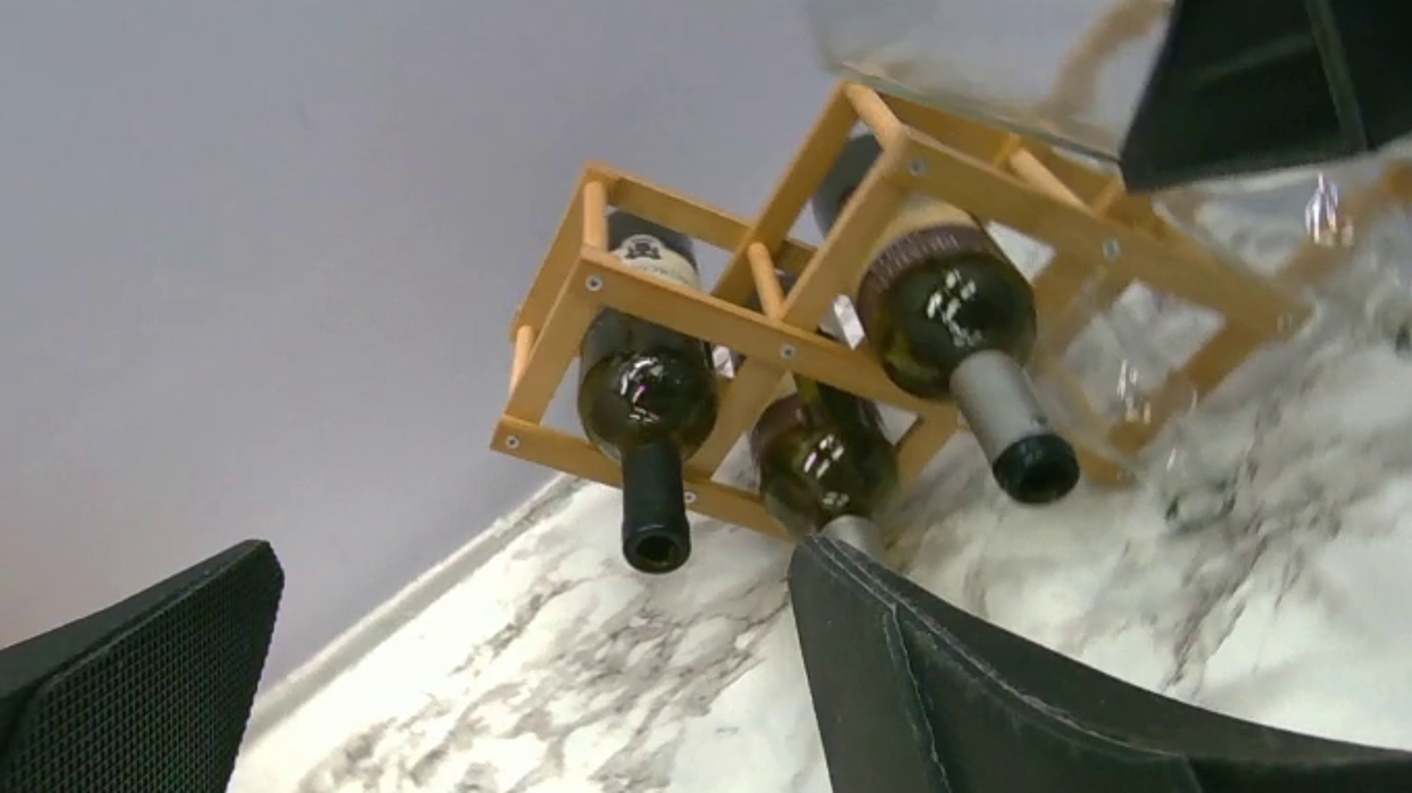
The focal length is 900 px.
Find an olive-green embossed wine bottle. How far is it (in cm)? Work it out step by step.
Pixel: (945, 297)
Edge pixels: (927, 398), (1035, 307)
Size in the image = sqrt((1035 - 927)^2 + (398 - 307)^2) = 141 px
Actual size ≈ 6.0 cm
Depth = focal length * actual size / size in the image = 900 * 6.0 / 141 = 38.3 cm
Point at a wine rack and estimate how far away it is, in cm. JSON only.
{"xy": [956, 162], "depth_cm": 38.5}
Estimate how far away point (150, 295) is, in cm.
52.5
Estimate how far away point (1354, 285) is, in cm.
36.6
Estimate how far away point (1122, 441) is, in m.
0.480
